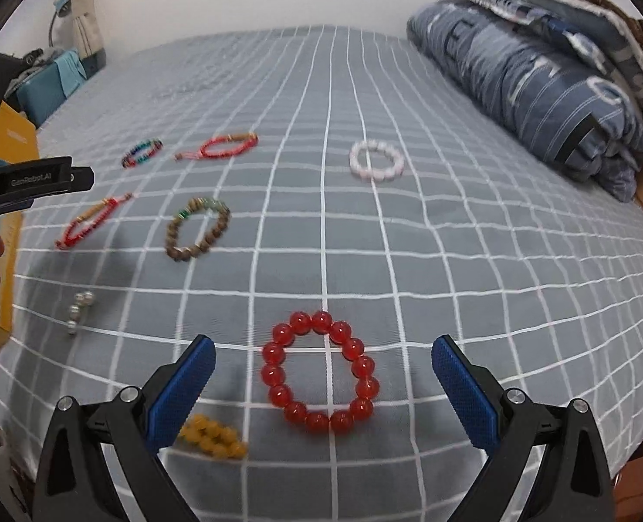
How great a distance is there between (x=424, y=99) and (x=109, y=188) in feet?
1.926

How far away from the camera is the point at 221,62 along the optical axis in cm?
60.8

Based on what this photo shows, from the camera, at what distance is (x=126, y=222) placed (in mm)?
206

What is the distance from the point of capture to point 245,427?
0.127m

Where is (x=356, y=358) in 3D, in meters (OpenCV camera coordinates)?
(0.021, 0.059, 0.154)

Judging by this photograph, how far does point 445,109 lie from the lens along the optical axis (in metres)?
0.450

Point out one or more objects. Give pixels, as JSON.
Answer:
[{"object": "large red bead bracelet", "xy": [322, 373]}]

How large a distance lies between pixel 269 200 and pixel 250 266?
71mm

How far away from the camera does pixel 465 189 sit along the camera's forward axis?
0.846ft

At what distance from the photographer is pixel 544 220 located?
9.23 inches

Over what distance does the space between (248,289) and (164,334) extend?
0.067m

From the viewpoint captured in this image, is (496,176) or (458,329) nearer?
(458,329)

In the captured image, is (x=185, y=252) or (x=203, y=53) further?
(x=203, y=53)

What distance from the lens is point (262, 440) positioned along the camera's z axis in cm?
12.3

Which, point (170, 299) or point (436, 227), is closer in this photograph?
point (170, 299)

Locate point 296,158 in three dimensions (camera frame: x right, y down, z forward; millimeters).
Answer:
(-27, -110, 273)

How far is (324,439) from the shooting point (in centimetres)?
12.5

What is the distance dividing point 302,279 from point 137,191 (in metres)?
0.212
